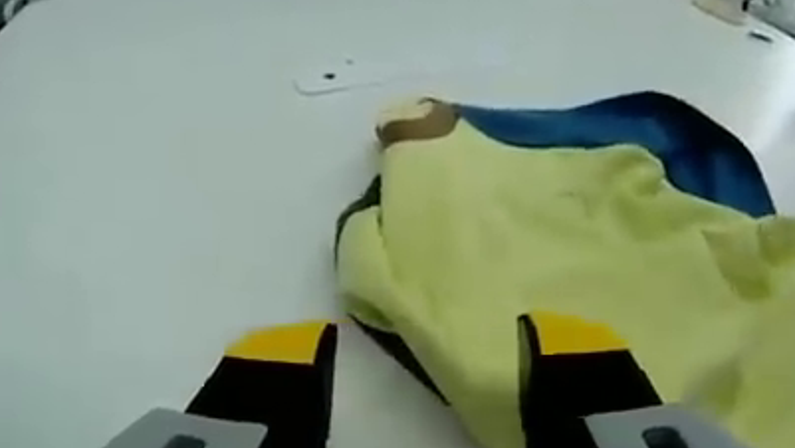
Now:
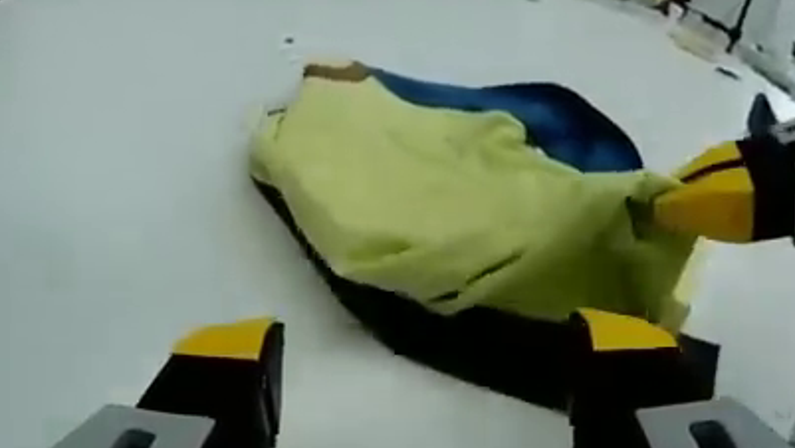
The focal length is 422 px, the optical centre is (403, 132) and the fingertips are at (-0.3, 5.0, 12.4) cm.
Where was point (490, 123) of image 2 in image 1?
[619, 162]
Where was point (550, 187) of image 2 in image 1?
[726, 248]
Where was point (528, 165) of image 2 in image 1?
[684, 216]
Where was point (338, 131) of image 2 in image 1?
[446, 210]
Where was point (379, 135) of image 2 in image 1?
[493, 203]
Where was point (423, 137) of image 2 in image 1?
[541, 194]
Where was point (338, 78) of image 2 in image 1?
[427, 136]
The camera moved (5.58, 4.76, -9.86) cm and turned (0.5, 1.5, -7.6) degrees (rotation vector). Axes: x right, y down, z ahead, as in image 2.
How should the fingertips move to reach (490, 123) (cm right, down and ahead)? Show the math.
Match in image 1: (619, 162)
Lens distortion: too large to triangulate
Depth ≈ 35.1 cm
Right of the camera ≈ 7.4 cm
Down from the camera ≈ -0.7 cm
Offset = (right, down, depth) - fingertips = (7.4, -0.7, 35.1) - (-0.3, 5.0, 12.4) = (7.7, -5.7, 22.7) cm
Between the fingers? no
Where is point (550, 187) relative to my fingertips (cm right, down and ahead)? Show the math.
Match in image 1: (726, 248)
Lens distortion: too large to triangulate
Depth ≈ 28.6 cm
Right of the camera ≈ 10.4 cm
Down from the camera ≈ 3.9 cm
Offset = (right, down, depth) - fingertips = (10.4, 3.9, 28.6) - (-0.3, 5.0, 12.4) = (10.7, -1.1, 16.2) cm
Between the fingers? no
